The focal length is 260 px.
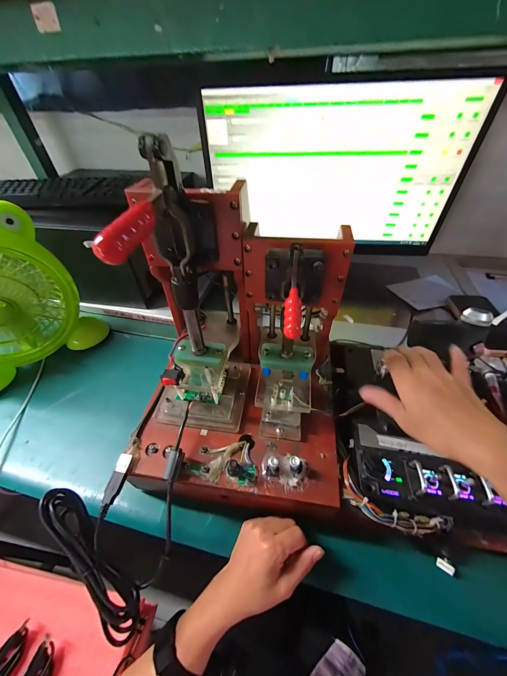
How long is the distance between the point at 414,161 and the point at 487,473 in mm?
530

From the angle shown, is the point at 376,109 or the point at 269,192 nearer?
the point at 376,109

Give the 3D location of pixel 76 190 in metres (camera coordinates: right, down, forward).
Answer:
(-0.382, -0.316, 0.560)

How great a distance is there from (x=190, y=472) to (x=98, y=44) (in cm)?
49.9

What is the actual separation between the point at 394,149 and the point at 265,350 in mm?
463

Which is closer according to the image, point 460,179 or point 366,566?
point 366,566

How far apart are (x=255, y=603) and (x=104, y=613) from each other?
5.61 inches

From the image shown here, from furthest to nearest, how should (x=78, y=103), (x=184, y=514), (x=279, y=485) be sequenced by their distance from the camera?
(x=78, y=103)
(x=184, y=514)
(x=279, y=485)

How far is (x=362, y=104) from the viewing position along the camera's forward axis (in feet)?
1.43

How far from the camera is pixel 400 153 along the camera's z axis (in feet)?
1.57

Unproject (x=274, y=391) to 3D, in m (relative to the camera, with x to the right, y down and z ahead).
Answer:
(0.027, 0.067, 0.328)

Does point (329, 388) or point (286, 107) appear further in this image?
point (286, 107)

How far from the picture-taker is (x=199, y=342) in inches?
12.14

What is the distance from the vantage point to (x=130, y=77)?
64.7 cm

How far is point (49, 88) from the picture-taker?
0.72 metres

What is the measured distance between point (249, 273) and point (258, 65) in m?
0.56

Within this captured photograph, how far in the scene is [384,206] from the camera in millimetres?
547

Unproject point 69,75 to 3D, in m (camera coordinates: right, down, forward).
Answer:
(-0.436, -0.621, 0.616)

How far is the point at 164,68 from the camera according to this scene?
53.8 cm

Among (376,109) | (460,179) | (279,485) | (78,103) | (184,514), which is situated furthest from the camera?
(78,103)

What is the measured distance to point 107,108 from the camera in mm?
706

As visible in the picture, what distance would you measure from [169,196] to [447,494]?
386 mm

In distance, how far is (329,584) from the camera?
295mm
